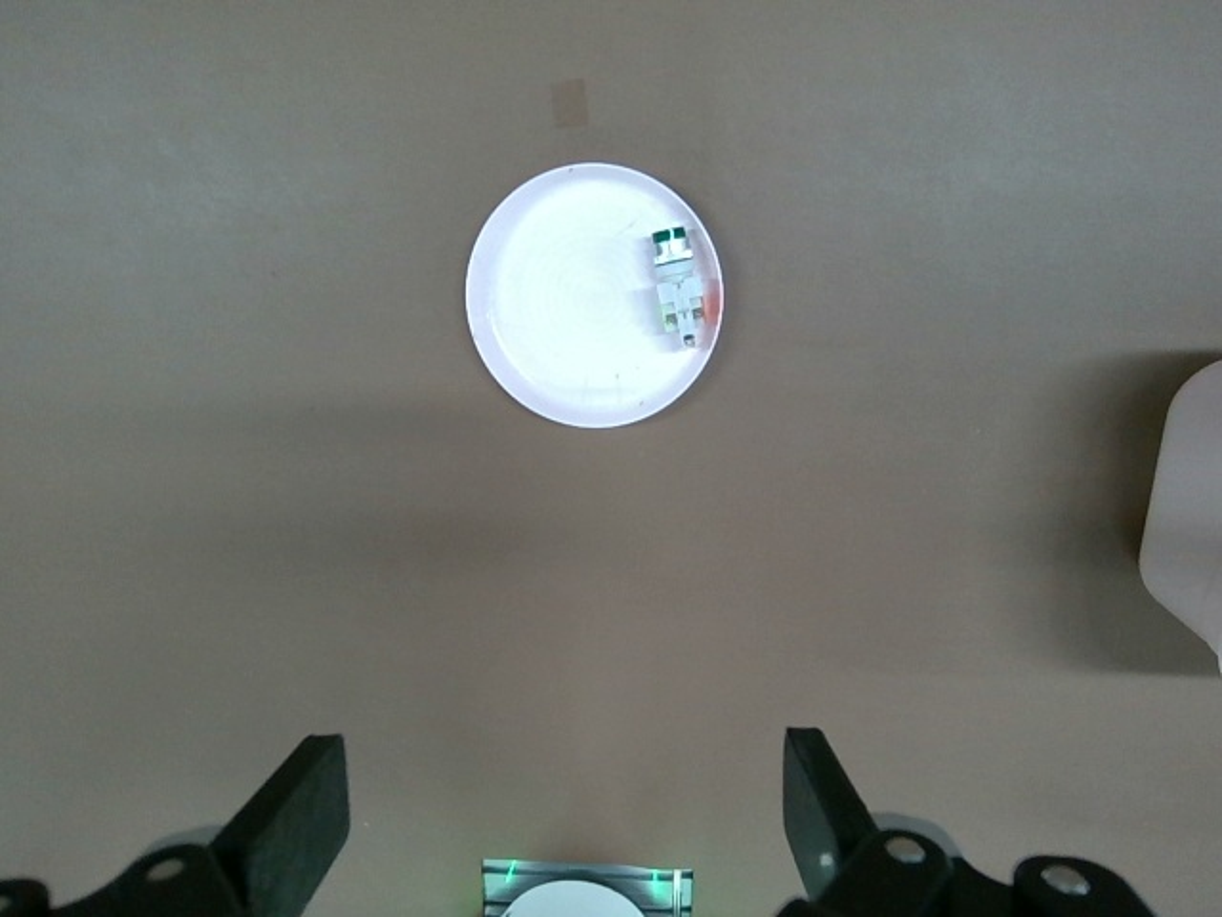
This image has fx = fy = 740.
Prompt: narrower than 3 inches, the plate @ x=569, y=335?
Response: No.

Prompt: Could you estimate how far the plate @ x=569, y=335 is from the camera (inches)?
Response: Roughly 21.8 inches from the viewpoint.

